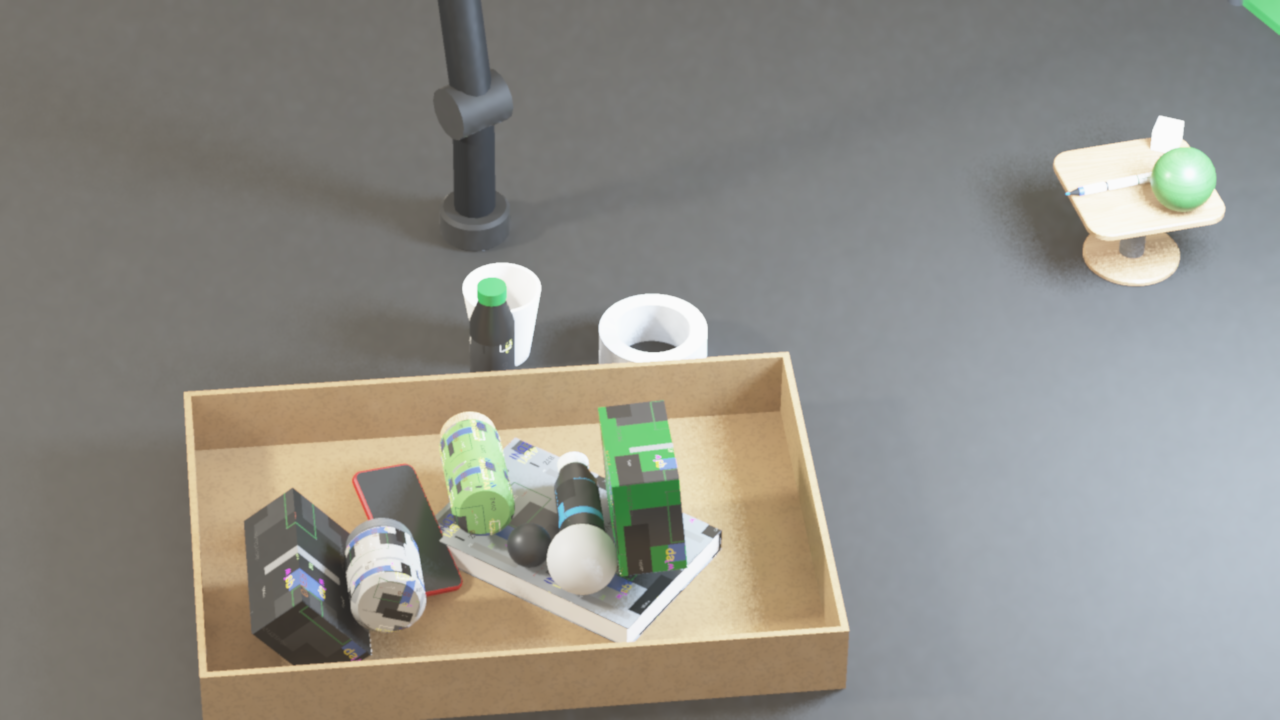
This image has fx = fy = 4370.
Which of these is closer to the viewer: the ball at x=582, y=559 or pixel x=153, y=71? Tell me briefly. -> Closer: the ball at x=582, y=559
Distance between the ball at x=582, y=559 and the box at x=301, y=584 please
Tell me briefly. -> approx 0.27 m
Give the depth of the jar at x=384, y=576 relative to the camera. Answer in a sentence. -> The jar at x=384, y=576 sits about 4.04 m away.
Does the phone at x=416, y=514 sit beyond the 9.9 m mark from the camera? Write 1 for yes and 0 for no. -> 0
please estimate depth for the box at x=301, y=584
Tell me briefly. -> Depth: 4.03 m.
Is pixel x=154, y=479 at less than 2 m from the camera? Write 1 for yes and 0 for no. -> 0
